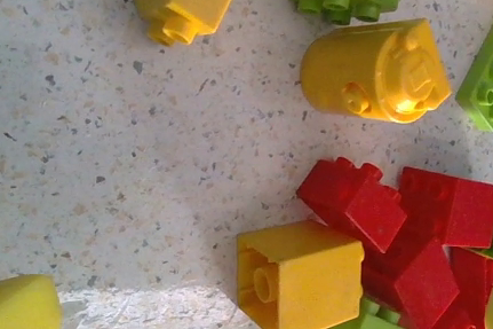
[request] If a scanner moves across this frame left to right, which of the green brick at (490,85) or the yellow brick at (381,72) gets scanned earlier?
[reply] the yellow brick
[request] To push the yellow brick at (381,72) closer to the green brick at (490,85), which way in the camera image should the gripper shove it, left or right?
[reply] right
